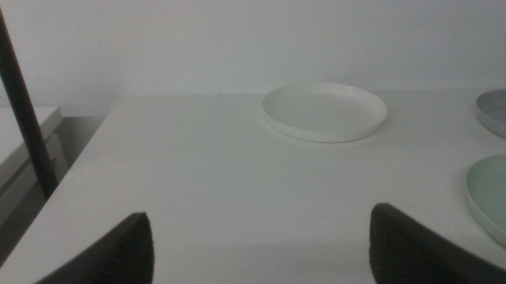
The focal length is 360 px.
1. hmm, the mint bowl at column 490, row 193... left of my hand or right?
Right, as far as I can tell.
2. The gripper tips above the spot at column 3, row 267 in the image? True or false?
True.
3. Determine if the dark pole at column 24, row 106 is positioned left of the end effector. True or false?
true
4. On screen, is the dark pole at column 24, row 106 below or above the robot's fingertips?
In the image, the dark pole at column 24, row 106 is above the robot's fingertips.
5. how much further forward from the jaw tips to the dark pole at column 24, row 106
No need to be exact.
29 centimetres forward.
